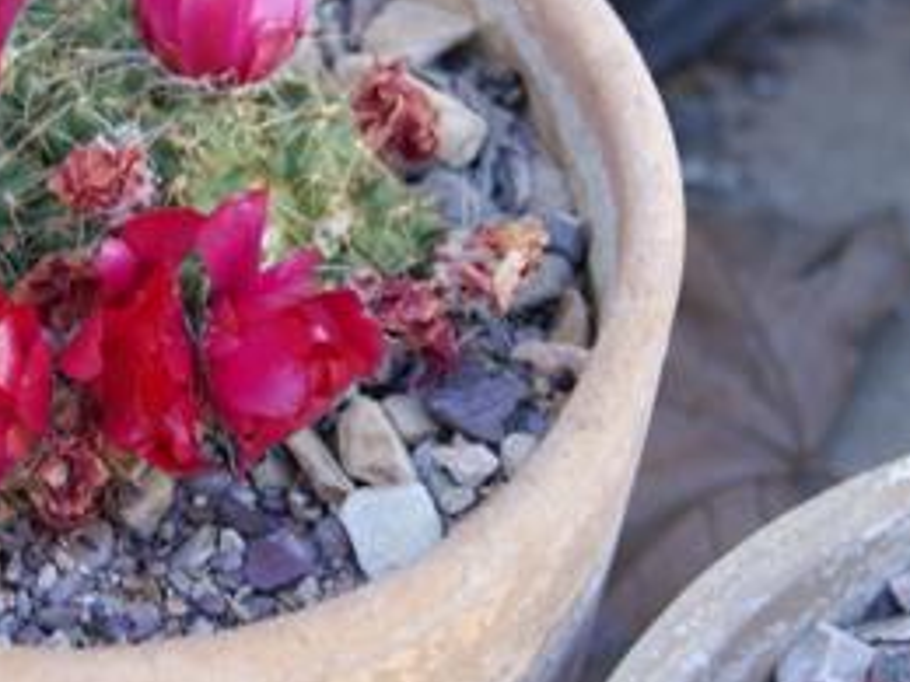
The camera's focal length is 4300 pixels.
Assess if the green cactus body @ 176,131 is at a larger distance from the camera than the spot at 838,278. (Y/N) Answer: N
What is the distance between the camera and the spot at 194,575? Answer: 68 centimeters, roughly.
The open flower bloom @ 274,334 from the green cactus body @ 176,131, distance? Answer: roughly 5 centimeters
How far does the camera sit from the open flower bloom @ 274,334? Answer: It's 66 centimeters away.
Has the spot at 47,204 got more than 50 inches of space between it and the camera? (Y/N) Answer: N
